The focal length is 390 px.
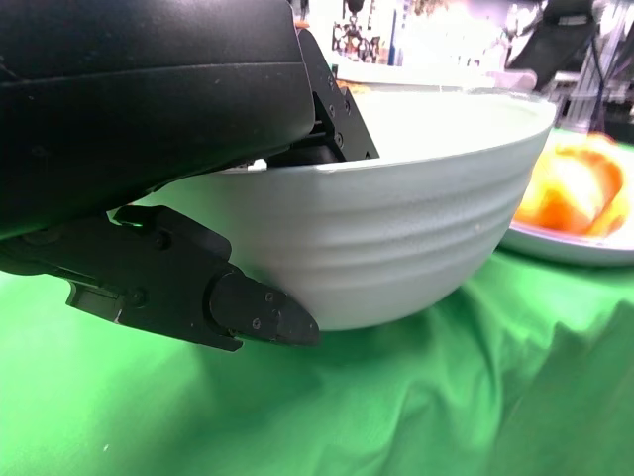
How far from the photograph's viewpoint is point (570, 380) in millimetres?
218

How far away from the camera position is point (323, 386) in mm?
164

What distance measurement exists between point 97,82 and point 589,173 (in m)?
0.294

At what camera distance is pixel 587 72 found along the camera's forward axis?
2072mm

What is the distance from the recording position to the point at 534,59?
1.760m

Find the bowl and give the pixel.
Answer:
(396, 239)

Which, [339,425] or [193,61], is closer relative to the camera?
[193,61]

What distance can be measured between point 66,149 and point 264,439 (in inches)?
4.74

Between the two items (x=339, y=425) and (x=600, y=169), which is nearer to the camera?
(x=339, y=425)

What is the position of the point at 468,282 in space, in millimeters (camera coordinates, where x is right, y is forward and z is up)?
(85, 229, -25)

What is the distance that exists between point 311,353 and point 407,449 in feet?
0.186

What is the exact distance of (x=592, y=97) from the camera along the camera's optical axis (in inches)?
83.01

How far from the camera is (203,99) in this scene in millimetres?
76

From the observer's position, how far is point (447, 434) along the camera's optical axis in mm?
158

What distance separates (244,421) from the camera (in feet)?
0.483

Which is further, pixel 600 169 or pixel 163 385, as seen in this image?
pixel 600 169

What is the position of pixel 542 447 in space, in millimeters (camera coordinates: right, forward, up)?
(128, 227, -123)

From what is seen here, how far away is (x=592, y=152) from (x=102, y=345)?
1.055 ft
